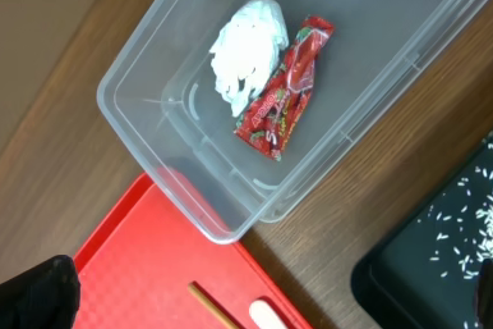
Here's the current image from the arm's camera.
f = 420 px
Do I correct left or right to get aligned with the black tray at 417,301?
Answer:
It's right for the black tray at 417,301.
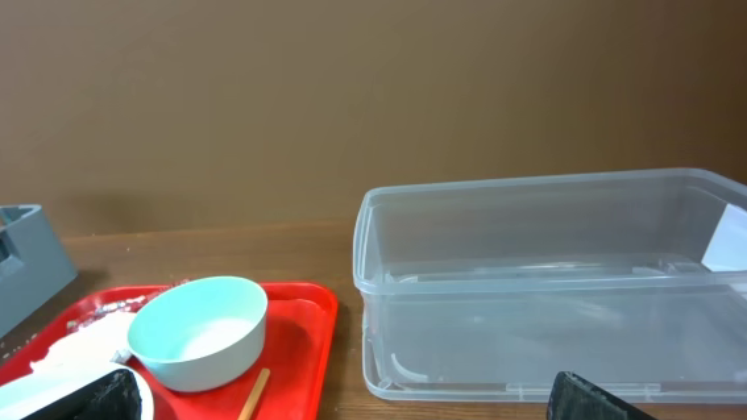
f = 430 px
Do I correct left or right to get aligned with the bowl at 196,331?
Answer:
It's left for the bowl at 196,331.
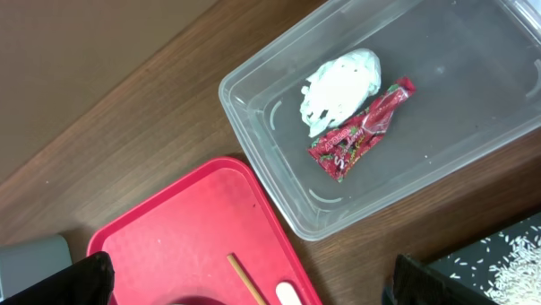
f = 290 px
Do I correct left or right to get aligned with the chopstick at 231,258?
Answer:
It's left for the chopstick at 231,258.
